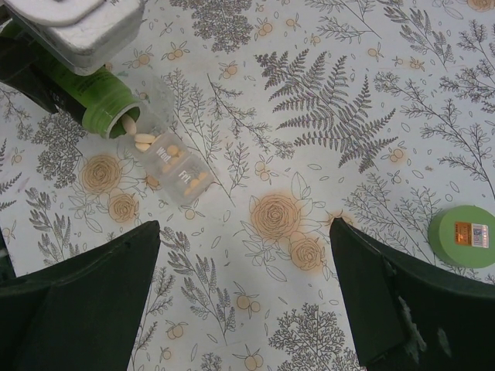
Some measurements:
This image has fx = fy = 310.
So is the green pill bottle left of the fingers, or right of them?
left

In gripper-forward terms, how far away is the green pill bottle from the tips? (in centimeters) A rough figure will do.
12

